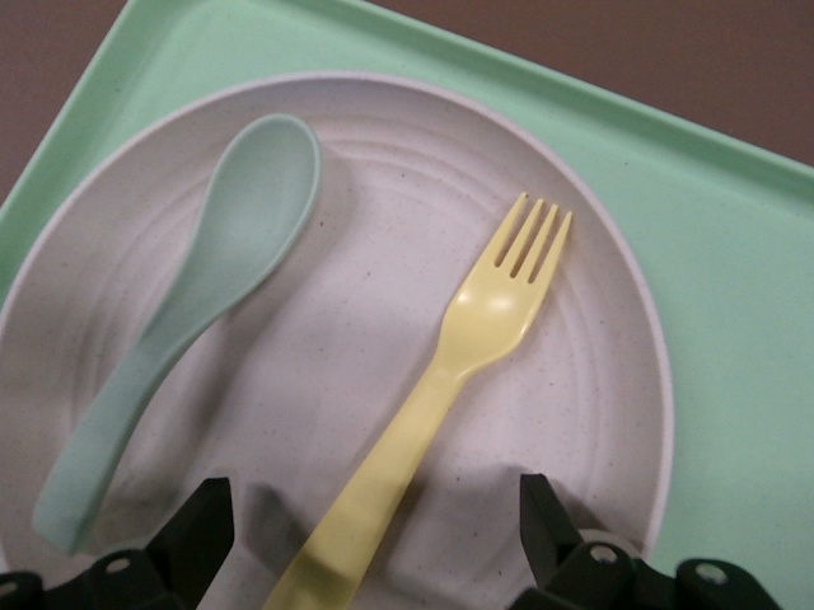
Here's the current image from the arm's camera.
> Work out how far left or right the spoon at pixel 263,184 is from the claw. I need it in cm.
3.8 to the left
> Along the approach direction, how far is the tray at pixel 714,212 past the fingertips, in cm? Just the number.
0.9
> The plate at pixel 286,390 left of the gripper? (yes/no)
yes
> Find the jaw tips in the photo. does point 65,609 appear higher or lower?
lower
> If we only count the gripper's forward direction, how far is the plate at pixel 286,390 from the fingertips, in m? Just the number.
0.006
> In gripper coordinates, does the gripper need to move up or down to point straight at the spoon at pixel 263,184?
up
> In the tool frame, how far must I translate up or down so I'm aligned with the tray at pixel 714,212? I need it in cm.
9.1 up
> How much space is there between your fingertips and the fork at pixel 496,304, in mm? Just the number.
72
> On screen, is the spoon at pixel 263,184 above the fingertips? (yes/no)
yes
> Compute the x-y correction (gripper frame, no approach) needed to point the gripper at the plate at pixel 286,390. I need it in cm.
3.1 to the left, 3.1 up
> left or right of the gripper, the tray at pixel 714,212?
right
